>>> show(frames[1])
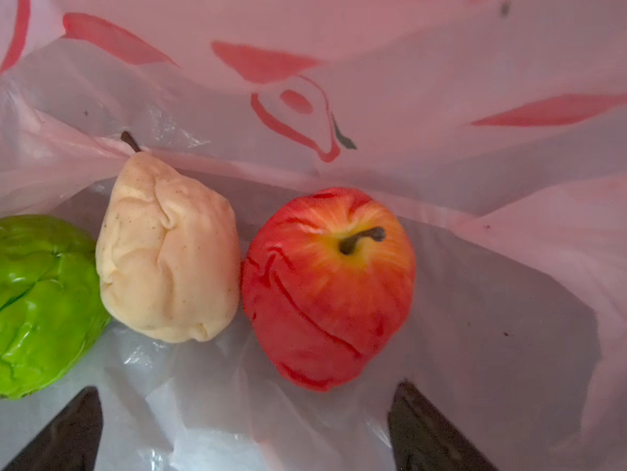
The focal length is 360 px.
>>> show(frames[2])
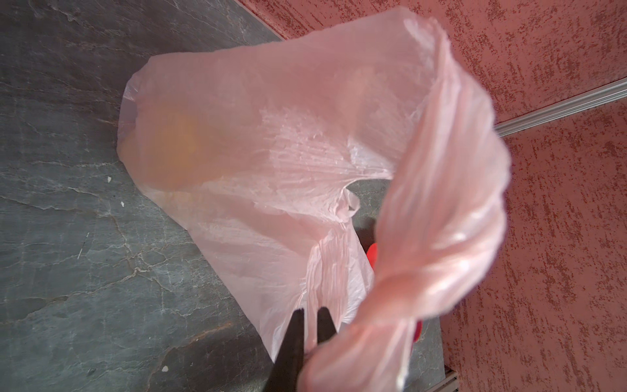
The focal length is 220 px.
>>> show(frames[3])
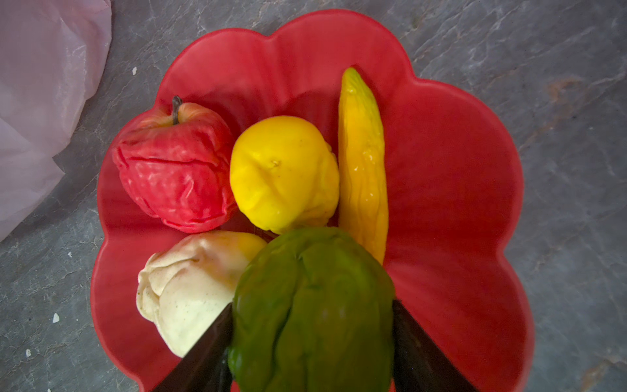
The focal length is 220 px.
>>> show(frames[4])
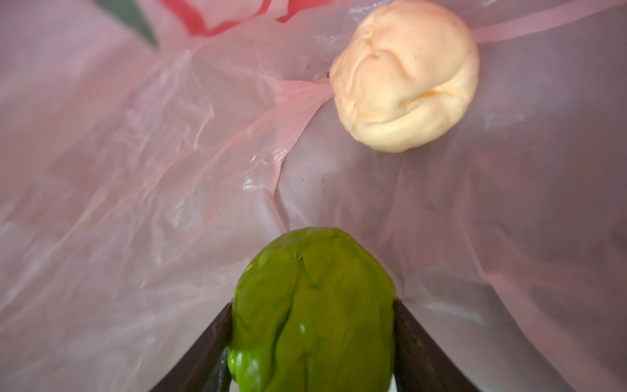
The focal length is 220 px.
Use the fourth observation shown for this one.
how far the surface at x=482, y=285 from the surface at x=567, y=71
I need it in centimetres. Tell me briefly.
Somewhere around 10.2 centimeters.
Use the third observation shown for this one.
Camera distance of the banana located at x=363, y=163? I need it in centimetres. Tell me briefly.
Depth: 12.5 centimeters.
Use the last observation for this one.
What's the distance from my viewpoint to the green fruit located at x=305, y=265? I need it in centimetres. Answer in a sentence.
The green fruit located at x=305, y=265 sits about 8.1 centimeters away.
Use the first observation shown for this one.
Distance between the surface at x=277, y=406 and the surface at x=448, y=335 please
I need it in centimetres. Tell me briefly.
About 8.6 centimeters apart.
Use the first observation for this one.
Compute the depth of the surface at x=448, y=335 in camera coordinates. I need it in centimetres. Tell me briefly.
19.0 centimeters, roughly.
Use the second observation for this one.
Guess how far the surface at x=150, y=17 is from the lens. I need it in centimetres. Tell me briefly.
About 31.4 centimeters from the camera.
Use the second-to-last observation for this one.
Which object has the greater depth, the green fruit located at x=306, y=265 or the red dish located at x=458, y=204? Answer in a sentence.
The red dish is deeper.
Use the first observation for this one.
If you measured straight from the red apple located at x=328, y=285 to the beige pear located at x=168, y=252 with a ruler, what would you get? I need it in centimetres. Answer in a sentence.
I get 6.6 centimeters.
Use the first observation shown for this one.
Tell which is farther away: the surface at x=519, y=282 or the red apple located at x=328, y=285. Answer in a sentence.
I'd go with the surface at x=519, y=282.
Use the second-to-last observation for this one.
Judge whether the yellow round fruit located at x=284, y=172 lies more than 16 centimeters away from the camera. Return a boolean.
False
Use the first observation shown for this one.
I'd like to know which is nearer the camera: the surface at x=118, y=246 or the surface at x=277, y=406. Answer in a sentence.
The surface at x=118, y=246 is the nearer one.
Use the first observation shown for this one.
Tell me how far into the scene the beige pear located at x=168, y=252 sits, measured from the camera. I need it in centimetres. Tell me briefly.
14.3 centimeters from the camera.
